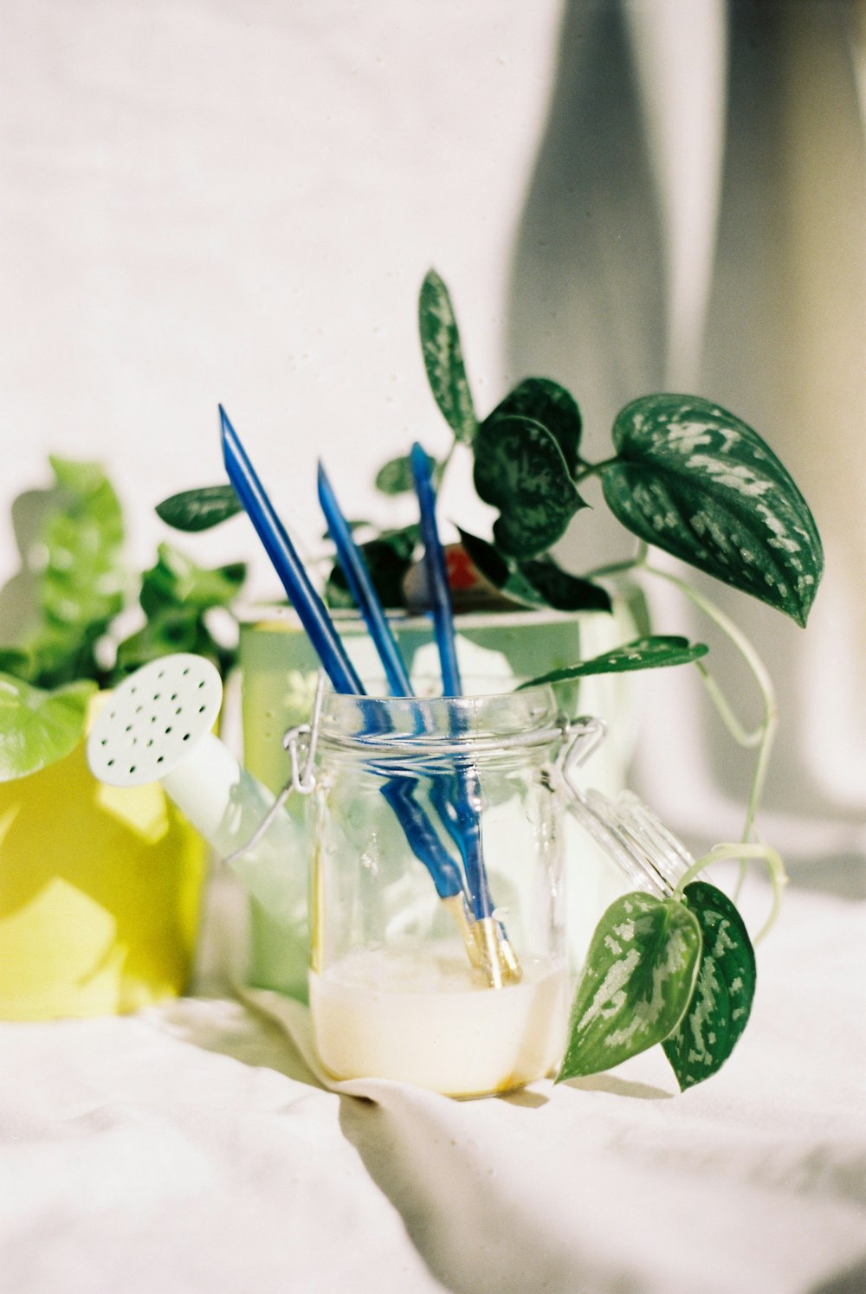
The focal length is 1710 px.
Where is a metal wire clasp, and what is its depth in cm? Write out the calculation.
Position in the image: (298, 775)
Endpoints: (230, 863), (324, 674)
Span in the image = sqrt((324 - 230)^2 + (863 - 674)^2) = 211 px
Actual span: about 6.9 cm
Depth = focal length * actual span / span in the image = 1710 * 6.9 / 211 = 55.9 cm
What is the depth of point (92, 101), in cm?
69.5
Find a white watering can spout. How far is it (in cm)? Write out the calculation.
Position in the image: (198, 774)
Endpoints: (126, 679), (302, 904)
Span in the image = sqrt((302 - 126)^2 + (904 - 679)^2) = 286 px
Actual span: about 9.7 cm
Depth = focal length * actual span / span in the image = 1710 * 9.7 / 286 = 58.0 cm
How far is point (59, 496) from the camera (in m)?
0.692
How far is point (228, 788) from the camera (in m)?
0.581
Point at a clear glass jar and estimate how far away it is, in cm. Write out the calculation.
Position in the image: (418, 897)
Endpoints: (437, 699), (442, 1091)
Span in the image = sqrt((442 - 437)^2 + (1091 - 699)^2) = 392 px
Actual span: about 12.7 cm
Depth = focal length * actual span / span in the image = 1710 * 12.7 / 392 = 55.4 cm
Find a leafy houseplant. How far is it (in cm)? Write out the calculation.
Position in the image: (663, 510)
Endpoints: (436, 277), (721, 1060)
Span in the image = sqrt((721 - 436)^2 + (1060 - 277)^2) = 833 px
Actual span: about 26.3 cm
Depth = focal length * actual span / span in the image = 1710 * 26.3 / 833 = 54.0 cm
